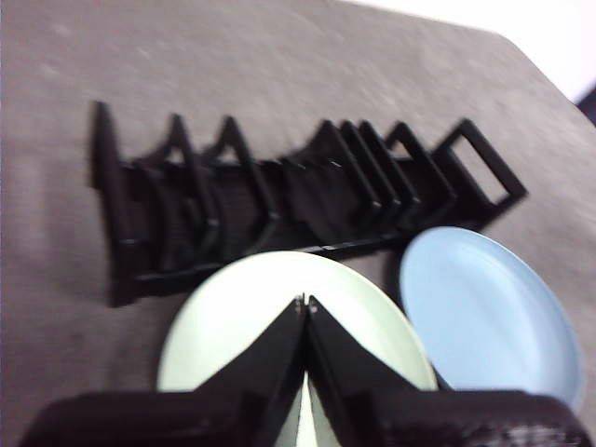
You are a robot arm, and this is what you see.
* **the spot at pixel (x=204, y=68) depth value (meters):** 0.50
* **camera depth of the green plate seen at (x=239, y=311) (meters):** 0.32
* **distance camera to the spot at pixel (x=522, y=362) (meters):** 0.40
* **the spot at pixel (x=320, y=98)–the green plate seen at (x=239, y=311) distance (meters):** 0.33
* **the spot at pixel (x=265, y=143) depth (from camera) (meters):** 0.46
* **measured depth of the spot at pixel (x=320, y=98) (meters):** 0.55
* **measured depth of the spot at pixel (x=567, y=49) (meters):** 1.15
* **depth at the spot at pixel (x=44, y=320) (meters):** 0.27
